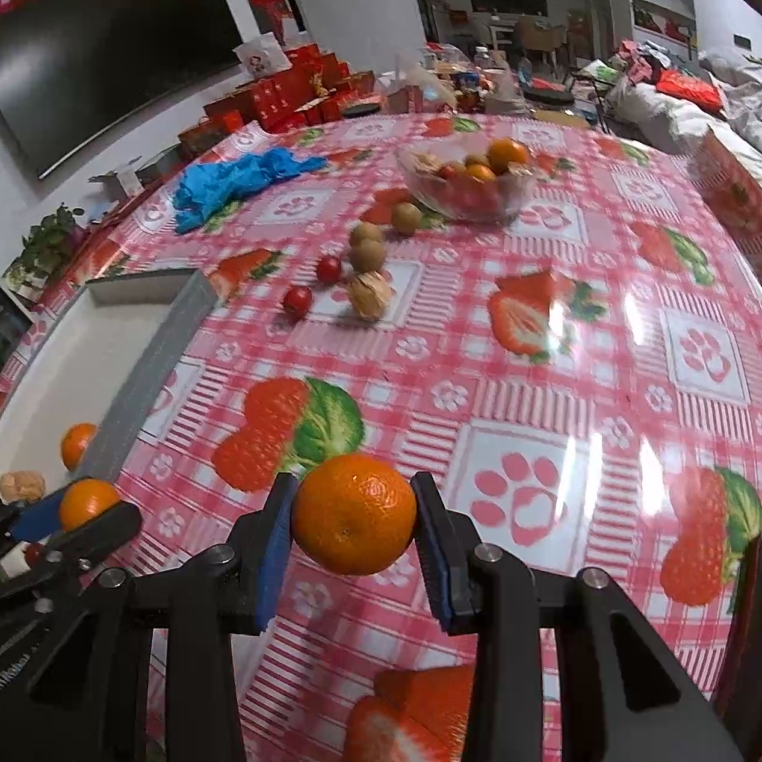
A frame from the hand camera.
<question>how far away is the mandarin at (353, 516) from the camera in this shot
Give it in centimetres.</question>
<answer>It's roughly 9.7 cm from the lens.</answer>
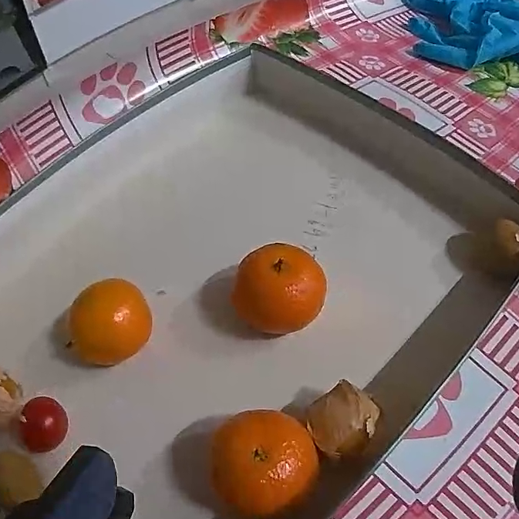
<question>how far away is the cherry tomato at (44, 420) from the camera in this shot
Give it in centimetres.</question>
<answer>It's roughly 16.6 cm from the lens.</answer>
